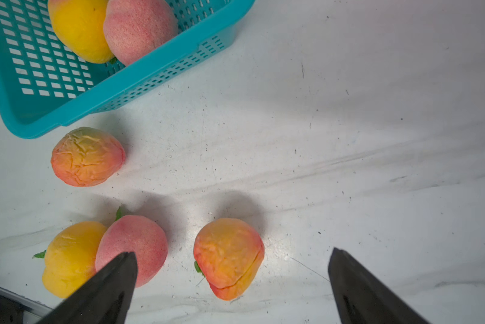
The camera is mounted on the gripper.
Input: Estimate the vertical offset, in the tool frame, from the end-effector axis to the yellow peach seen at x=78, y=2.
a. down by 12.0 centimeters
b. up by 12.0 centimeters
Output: b
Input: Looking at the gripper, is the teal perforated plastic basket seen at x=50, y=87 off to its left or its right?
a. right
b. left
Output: b
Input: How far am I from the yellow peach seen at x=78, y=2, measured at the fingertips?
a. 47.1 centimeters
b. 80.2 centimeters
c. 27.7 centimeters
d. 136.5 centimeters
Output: c
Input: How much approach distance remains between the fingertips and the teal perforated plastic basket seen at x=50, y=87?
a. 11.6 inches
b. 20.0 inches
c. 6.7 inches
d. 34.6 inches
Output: c
